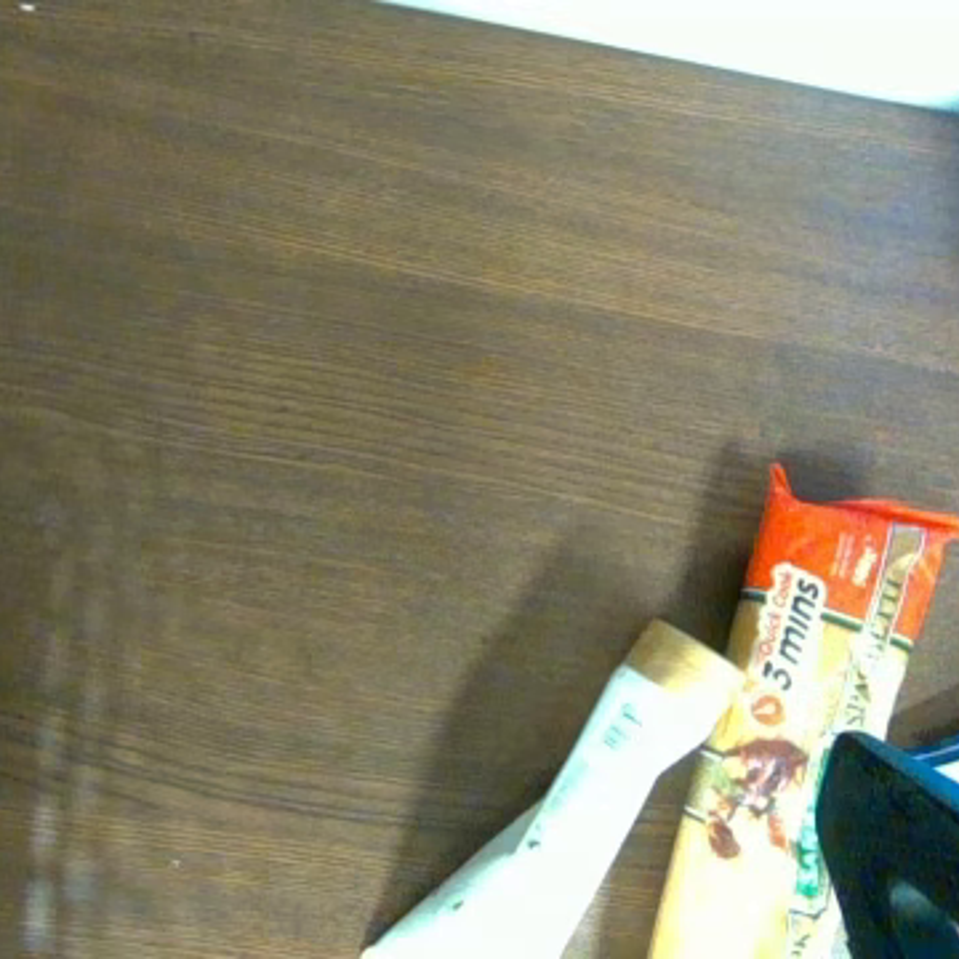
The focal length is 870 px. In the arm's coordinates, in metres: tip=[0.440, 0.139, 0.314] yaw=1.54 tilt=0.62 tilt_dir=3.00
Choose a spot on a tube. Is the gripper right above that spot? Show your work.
Tube: at (507, 907)
Going straight down, the gripper lands at: (344, 656)
Offset right in the image ≈ 0.072 m
Offset up in the image ≈ -0.107 m
Image right, in the arm's axes = (cos(yaw), sin(yaw)) = (cos(1.54), sin(1.54)) = (0.031, 1.000)
Image up, in the arm's axes = (-sin(yaw), cos(yaw)) = (-1.000, 0.031)
Move = offset right × image right + offset up × image up = 0.072 × (0.031, 1.000) + (-0.107) × (-1.000, 0.031) = (0.109, 0.069) m
Goal = tip + move = (0.440, 0.139) + (0.109, 0.069) = (0.549, 0.208) m
Length of the move = √(0.109² + 0.069²) = 0.129 m
Lined up (within 0.02 m)? 0.129 ≥ 0.02, so no
